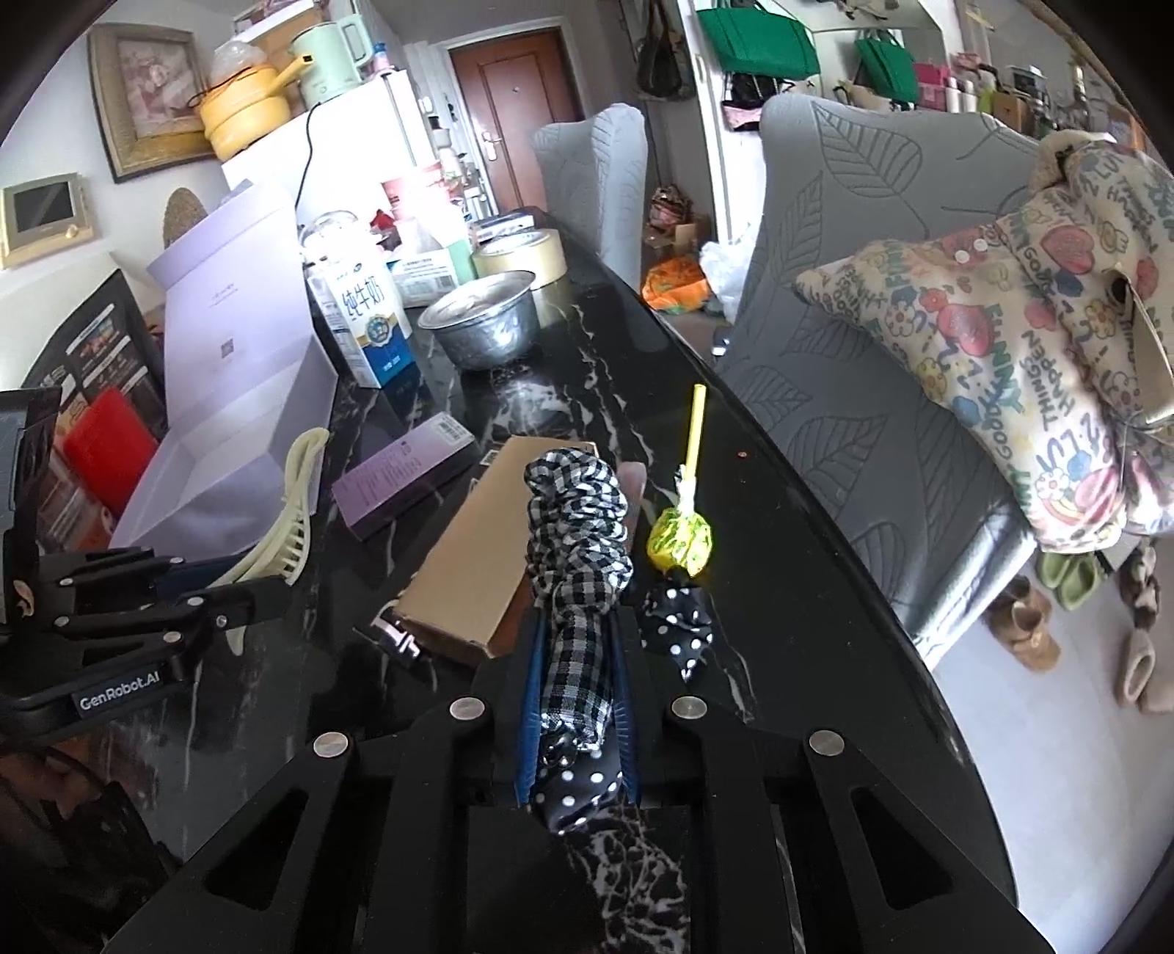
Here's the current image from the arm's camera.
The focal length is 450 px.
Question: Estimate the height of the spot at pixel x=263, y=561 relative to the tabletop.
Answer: 5.5cm.

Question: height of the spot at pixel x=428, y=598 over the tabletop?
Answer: 3.9cm.

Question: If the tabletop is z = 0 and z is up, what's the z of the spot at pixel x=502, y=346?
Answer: 2.3cm.

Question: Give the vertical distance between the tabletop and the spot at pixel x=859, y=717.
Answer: 0.0cm.

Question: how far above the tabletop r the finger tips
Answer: 4.6cm.

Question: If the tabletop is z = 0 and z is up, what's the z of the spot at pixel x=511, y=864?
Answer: 0.0cm.

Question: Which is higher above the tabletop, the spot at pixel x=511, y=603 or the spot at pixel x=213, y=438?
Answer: The spot at pixel x=511, y=603.

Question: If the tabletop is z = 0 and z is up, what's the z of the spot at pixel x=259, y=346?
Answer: 7.4cm.

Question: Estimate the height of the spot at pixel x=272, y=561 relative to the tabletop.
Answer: 5.3cm.

